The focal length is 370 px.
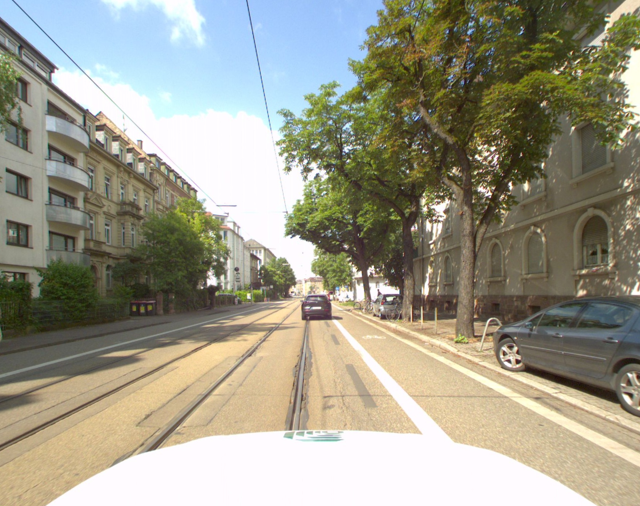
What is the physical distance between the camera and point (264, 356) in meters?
9.04

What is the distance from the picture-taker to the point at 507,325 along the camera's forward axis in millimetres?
7420

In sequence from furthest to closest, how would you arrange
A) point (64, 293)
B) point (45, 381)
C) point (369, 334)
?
point (64, 293) > point (369, 334) > point (45, 381)

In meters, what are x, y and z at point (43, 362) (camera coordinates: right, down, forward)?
(-6.72, 2.62, 8.51)

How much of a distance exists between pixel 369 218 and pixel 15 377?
18820mm

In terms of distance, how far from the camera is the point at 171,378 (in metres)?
6.62

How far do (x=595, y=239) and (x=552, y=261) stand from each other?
6.46ft

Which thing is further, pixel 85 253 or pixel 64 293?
pixel 85 253

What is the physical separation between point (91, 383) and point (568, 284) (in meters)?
14.2

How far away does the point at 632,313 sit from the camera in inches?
189

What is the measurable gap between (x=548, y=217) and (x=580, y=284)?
111 inches

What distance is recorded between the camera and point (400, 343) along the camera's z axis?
37.1ft

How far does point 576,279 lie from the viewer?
41.0ft

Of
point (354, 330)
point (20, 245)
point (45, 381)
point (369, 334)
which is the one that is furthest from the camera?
point (20, 245)

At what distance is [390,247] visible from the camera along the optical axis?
117ft

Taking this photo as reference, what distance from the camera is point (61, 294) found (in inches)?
655

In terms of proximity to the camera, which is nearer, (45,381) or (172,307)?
(45,381)

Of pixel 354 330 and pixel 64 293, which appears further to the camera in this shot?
pixel 64 293

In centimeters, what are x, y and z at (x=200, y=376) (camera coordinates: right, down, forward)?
(-228, 232, 672)

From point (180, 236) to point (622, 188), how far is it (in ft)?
92.6

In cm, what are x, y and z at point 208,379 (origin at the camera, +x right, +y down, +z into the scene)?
(-205, 230, 653)

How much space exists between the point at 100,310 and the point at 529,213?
2140 centimetres

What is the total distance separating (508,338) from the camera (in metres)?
7.30
